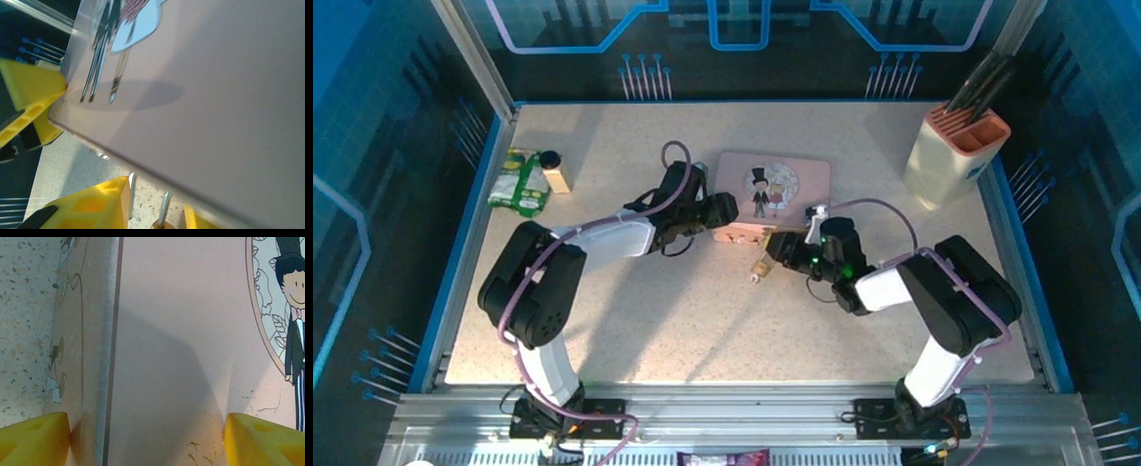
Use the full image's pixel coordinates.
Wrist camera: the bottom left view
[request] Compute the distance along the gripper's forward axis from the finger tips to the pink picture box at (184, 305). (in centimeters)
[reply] That'd be 2.0 cm.
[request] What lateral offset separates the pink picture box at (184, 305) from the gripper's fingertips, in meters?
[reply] About 0.013 m to the right, I think.
